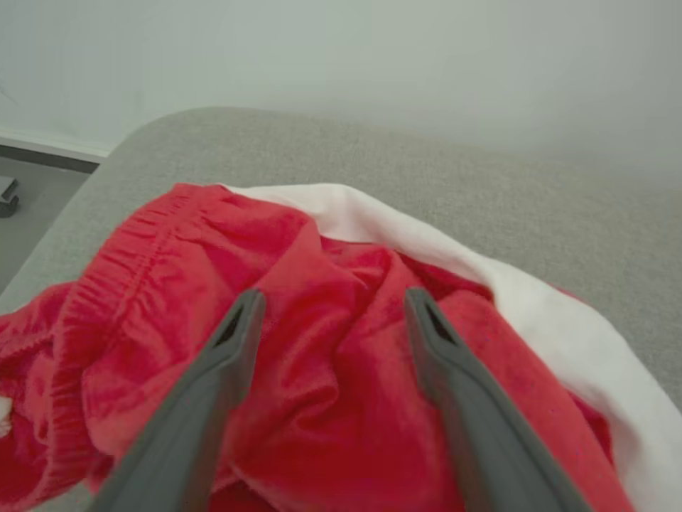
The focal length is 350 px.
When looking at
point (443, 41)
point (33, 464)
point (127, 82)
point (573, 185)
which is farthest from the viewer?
point (127, 82)

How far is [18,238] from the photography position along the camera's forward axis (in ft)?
1.818

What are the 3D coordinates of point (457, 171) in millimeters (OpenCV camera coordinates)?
(67, -49, 205)

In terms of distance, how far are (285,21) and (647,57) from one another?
0.350 meters

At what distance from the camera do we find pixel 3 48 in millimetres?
485

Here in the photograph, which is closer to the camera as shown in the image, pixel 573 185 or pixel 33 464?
pixel 33 464

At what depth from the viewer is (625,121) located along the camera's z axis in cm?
37.0

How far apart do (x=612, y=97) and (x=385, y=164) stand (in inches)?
12.04

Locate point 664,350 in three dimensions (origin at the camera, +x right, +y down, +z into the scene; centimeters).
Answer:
(13.6, 4.0, 14.4)

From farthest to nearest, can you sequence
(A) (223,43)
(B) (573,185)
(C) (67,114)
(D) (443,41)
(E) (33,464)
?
(C) (67,114) > (A) (223,43) > (D) (443,41) > (B) (573,185) > (E) (33,464)

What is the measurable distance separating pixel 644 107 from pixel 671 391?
1.135 ft

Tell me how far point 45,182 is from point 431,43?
704mm

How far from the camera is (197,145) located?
8.73 inches

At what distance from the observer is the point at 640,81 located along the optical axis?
1.106 ft

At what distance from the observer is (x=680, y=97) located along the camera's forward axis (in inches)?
13.33

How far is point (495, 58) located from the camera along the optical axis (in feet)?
1.159

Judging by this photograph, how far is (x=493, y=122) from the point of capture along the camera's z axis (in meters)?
0.408

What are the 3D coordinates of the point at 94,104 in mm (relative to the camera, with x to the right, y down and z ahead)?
(-395, -244, 536)

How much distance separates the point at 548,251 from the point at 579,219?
0.112ft

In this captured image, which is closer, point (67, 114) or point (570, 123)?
point (570, 123)

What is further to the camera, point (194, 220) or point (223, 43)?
point (223, 43)

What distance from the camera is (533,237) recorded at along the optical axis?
0.578ft

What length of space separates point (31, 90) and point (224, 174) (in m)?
0.606
